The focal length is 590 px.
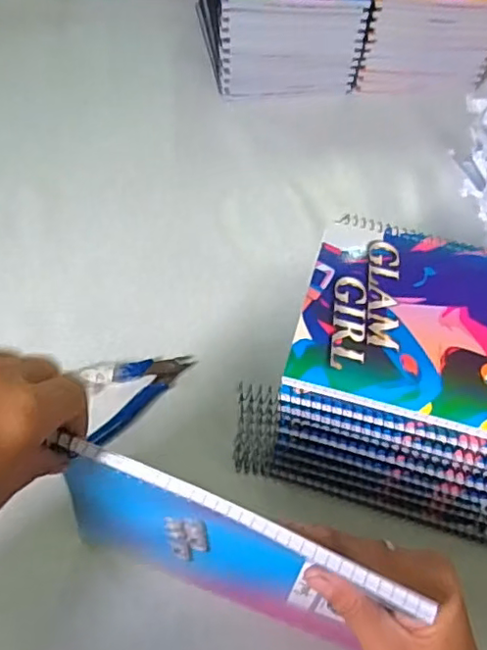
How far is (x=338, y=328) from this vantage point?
38.4 cm

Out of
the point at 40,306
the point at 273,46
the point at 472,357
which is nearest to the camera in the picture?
the point at 472,357

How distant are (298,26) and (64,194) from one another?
0.984 feet

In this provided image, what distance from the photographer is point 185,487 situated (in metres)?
0.280

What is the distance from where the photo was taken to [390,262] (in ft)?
1.368

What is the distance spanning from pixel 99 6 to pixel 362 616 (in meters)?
0.768

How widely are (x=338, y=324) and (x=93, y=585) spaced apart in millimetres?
232

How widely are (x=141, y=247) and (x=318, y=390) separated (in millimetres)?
266

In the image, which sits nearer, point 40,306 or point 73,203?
point 40,306

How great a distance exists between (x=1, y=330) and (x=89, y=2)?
50.7 cm

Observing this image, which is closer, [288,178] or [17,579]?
[17,579]

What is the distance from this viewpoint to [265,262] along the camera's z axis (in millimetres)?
551

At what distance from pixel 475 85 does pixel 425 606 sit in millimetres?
647

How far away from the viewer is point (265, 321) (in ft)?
1.689

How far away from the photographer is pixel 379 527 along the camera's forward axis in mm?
416

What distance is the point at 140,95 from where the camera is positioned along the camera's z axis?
68.2 centimetres

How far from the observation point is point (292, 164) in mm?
638

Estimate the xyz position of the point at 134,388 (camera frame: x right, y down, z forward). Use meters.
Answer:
(-0.085, 0.050, 0.468)

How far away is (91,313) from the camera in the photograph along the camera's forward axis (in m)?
0.509

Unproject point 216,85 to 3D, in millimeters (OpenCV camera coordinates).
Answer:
(-31, -277, 691)

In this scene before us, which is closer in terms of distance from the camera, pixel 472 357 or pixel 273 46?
pixel 472 357

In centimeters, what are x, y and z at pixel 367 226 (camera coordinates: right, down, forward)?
(9.2, -7.2, 43.6)

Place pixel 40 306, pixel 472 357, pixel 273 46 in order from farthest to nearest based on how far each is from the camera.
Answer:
pixel 273 46
pixel 40 306
pixel 472 357
